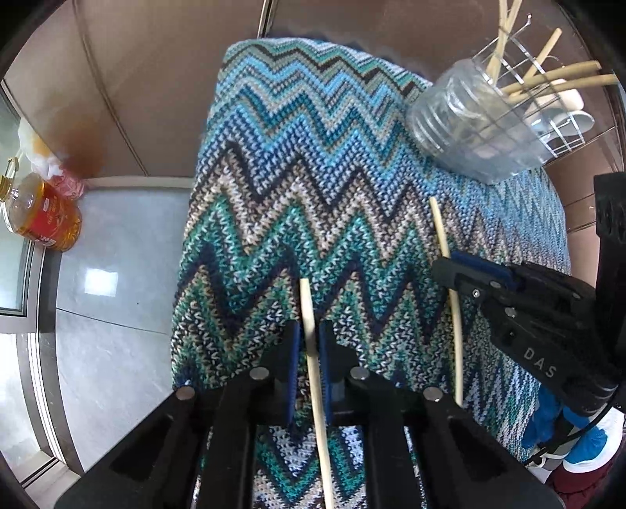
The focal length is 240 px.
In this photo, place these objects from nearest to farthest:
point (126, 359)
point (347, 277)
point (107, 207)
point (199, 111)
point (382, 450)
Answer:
point (382, 450)
point (347, 277)
point (199, 111)
point (126, 359)
point (107, 207)

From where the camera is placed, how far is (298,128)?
0.140 meters

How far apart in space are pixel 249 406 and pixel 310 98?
0.191 m

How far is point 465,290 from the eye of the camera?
0.124 metres

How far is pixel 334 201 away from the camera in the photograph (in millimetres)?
141

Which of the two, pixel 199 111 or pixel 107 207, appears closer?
pixel 199 111

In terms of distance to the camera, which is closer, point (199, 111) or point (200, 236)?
point (200, 236)

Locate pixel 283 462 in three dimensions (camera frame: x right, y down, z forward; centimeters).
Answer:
(-1.5, 11.8, 10.6)

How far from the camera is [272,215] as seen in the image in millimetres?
123

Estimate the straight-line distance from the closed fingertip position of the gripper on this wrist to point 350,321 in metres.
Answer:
0.023

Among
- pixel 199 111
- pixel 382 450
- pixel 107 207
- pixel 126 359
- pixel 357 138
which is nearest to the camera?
pixel 382 450

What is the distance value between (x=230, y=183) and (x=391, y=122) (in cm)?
14.8

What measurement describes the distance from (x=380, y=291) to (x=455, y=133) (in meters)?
0.136

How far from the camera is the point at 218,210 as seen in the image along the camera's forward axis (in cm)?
11.5

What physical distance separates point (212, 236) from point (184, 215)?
55.4cm

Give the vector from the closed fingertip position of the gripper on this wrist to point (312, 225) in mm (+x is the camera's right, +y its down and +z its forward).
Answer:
(2, -56, 3)

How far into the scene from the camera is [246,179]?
12.1cm

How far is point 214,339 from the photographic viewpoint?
0.108 meters

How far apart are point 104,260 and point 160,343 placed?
286 millimetres

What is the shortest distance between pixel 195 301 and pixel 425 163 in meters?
0.196

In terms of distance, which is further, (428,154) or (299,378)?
(428,154)

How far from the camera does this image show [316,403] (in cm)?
11.6

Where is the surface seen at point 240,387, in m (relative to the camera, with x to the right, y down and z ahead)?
(-0.023, 0.041, 0.069)

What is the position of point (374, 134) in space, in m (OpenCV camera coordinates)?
(0.050, -0.101, 0.164)

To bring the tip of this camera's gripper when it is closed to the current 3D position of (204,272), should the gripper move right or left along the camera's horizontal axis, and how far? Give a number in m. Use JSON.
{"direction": "left", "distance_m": 0.051}

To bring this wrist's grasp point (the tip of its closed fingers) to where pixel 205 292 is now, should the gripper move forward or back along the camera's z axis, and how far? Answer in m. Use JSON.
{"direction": "back", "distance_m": 0.023}

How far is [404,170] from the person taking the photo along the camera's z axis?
6.45 inches
